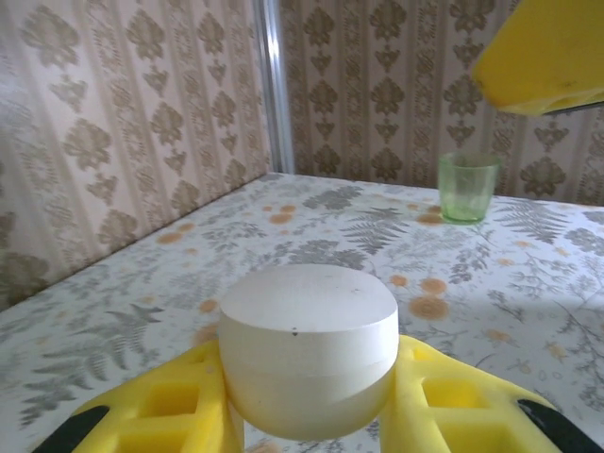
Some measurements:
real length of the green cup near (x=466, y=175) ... 10.9 cm
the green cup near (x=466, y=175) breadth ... 7.5 cm
